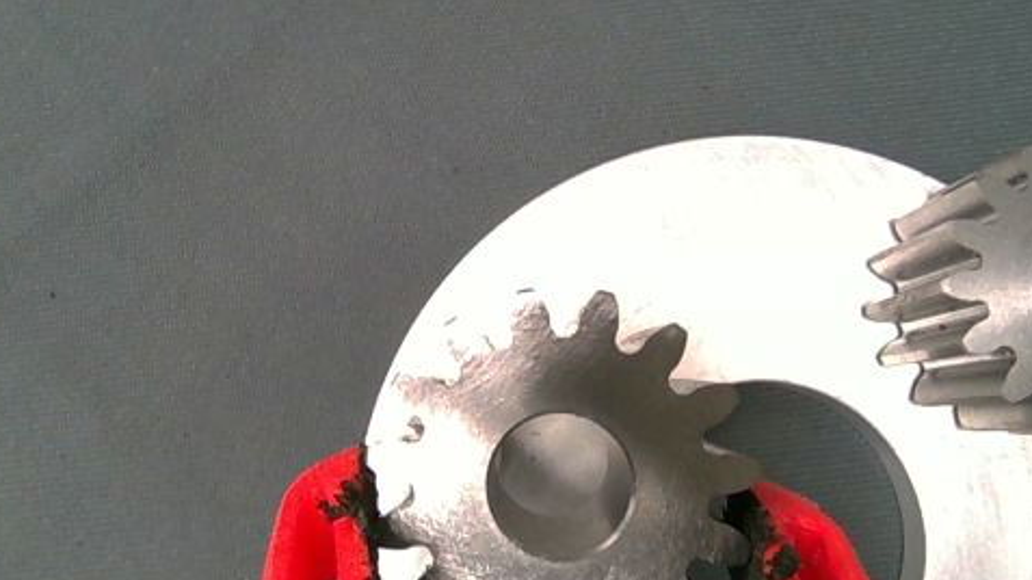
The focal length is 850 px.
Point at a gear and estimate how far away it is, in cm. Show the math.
Location: (1013, 273)
Edges: (1006, 159), (1006, 429)
Apparent size = 429 - 159 = 270 px
Actual size ≈ 4.0 cm
Distance = focal length · actual size / apparent size = 850 · 4.0 / 270 = 12.6 cm
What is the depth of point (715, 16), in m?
0.159
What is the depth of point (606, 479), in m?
0.087
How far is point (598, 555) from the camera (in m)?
0.082
